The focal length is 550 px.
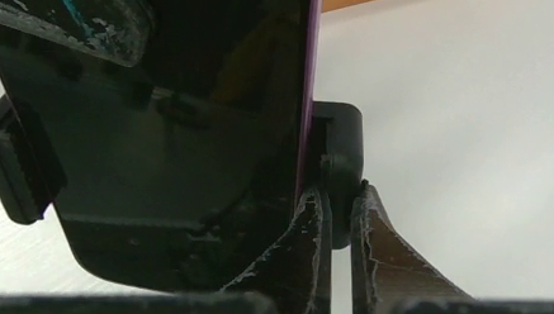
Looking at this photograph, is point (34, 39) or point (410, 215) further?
point (410, 215)

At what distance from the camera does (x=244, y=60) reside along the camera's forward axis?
111mm

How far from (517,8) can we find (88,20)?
40.0cm

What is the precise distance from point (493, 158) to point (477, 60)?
0.256 feet

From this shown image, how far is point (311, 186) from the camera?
138 mm

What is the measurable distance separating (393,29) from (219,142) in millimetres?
302

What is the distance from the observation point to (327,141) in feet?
0.45

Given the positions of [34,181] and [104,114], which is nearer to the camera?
[104,114]

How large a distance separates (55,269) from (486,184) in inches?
11.44

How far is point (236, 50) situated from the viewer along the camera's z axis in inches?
4.33

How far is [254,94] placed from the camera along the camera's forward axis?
117 millimetres

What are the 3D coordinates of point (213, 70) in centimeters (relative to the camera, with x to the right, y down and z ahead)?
(-1.3, -1.8, 11.5)

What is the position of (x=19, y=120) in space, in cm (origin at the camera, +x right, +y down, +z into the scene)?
(-6.2, -0.9, 14.2)

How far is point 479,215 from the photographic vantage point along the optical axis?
15.15 inches

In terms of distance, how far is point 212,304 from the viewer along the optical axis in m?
0.04

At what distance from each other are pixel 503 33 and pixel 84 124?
367 mm

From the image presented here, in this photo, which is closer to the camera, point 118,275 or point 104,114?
point 104,114

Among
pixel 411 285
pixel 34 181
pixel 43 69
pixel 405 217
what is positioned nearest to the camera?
pixel 411 285

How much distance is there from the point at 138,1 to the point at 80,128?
0.151 feet

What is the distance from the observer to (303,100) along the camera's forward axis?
11.6 cm

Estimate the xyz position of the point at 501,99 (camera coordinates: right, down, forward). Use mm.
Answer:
(173, -44, 403)

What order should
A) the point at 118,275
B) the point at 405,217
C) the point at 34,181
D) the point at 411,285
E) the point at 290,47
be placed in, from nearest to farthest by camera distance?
1. the point at 411,285
2. the point at 290,47
3. the point at 34,181
4. the point at 118,275
5. the point at 405,217

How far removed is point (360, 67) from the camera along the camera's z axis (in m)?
0.39
